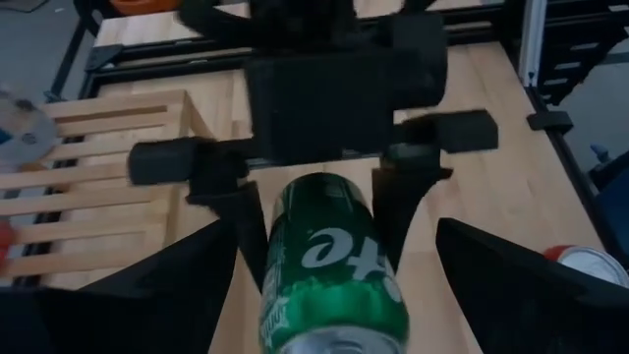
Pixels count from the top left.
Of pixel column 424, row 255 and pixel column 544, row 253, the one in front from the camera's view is pixel column 544, row 253.
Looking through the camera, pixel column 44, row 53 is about 1.911 m away.
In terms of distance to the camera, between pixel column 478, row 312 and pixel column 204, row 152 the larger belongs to pixel column 204, row 152.
